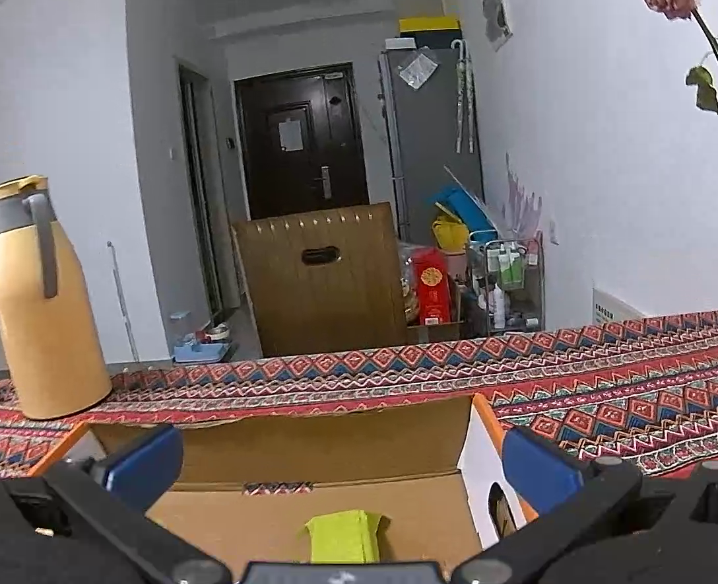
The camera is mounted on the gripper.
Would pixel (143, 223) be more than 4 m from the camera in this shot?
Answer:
no
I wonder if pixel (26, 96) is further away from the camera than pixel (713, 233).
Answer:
yes
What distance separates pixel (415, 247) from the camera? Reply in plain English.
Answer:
2.150 m from the camera.
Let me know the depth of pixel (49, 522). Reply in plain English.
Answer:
About 0.073 m from the camera.
